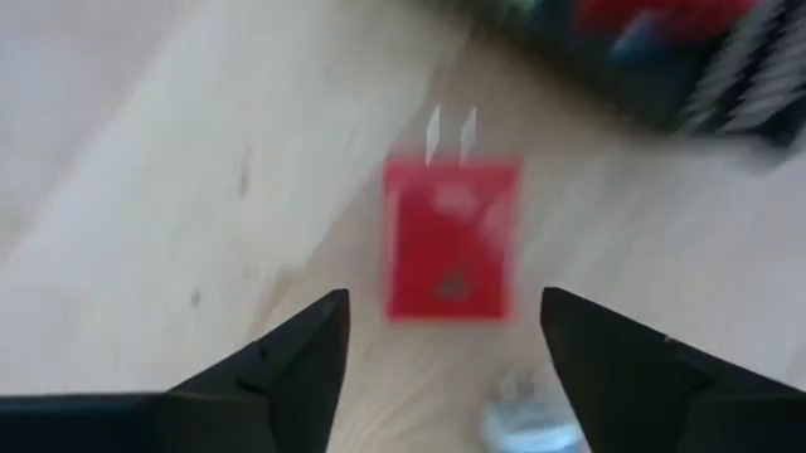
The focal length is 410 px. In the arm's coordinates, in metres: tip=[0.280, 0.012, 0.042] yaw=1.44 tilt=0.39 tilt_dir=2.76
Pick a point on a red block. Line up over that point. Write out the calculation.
Red block: at (452, 237)
Where the gripper would land: (426, 288)
Error right in the picture ~ 0.009 m
Error up in the picture ~ 0.018 m
Picture right, in the arm's axes = (cos(yaw), sin(yaw)) = (cos(1.44), sin(1.44)) = (0.130, 0.991)
Picture up, in the arm's axes = (-sin(yaw), cos(yaw)) = (-0.991, 0.130)
Move = error right * picture right + error up * picture up = 0.009 * (0.130, 0.991) + 0.018 * (-0.991, 0.130) = (-0.017, 0.011) m
Goal = tip + move = (0.280, 0.012) + (-0.017, 0.011) = (0.263, 0.023) m
Length of the move = sqrt((-0.017)**2 + 0.011**2) = 0.02025 m
Lined up to begin with (within 0.02 m)? 0.02025 >= 0.02, so no
